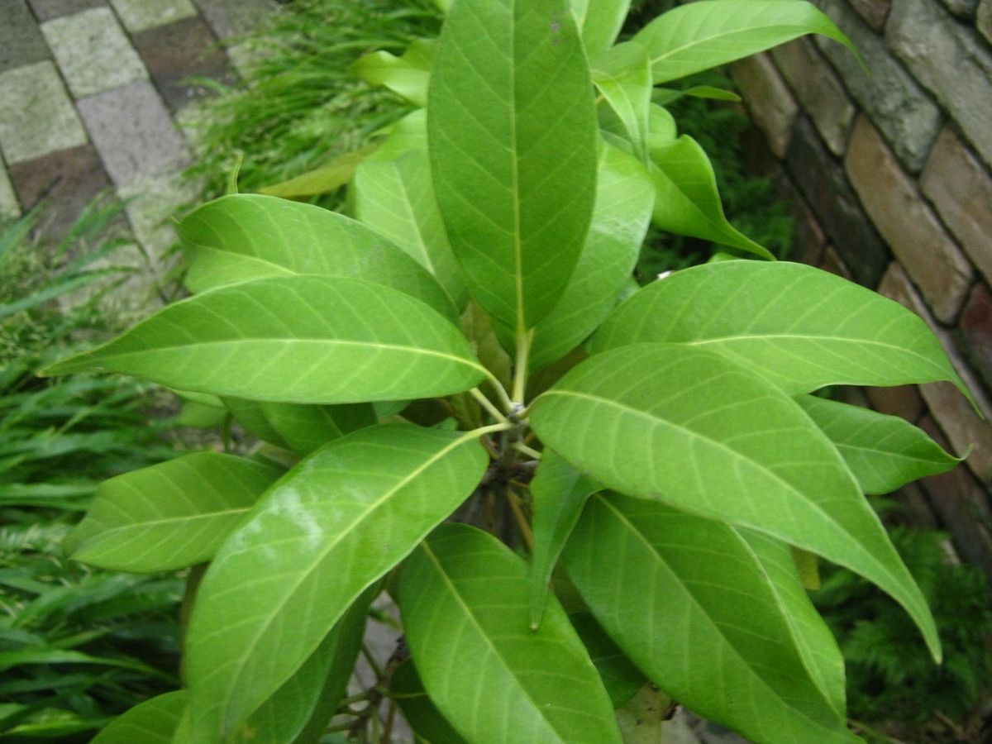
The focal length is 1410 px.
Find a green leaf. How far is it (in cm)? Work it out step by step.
Location: (294, 344)
Edges: (48, 368), (467, 344)
Apparent size = √((467 - 48)² + (368 - 344)²) = 420 px
Actual size ≈ 15.5 cm
Distance from the camera = focal length · actual size / apparent size = 1410 · 15.5 / 420 = 52.0 cm
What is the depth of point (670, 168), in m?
0.650
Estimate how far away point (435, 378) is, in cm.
54.0
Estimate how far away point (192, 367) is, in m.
0.513
